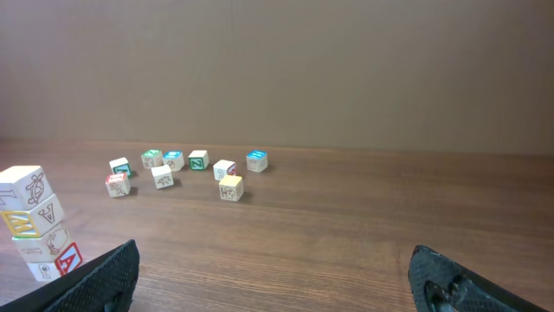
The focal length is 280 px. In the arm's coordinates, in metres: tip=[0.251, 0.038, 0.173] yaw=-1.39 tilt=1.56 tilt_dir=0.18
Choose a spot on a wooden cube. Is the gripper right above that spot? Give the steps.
Wooden cube: pixel (26, 190)
Spot straight below the gripper: below the image
Error right in the image ≈ -0.225 m
Error up in the image ≈ 0.139 m
Image right, in the arm's axes = (cos(yaw), sin(yaw)) = (cos(-1.39), sin(-1.39)) = (0.180, -0.984)
Image up, in the arm's axes = (-sin(yaw), cos(yaw)) = (0.984, 0.180)
Move = error right × image right + error up × image up = -0.225 × (0.180, -0.984) + 0.139 × (0.984, 0.180) = (0.096, 0.246) m
Target = tip + move = (0.251, 0.038) + (0.096, 0.246) = (0.347, 0.284) m
Distance to move = √(0.096² + 0.246²) = 0.264 m
Lined up (within 0.02 m)? 0.264 ≥ 0.02, so no
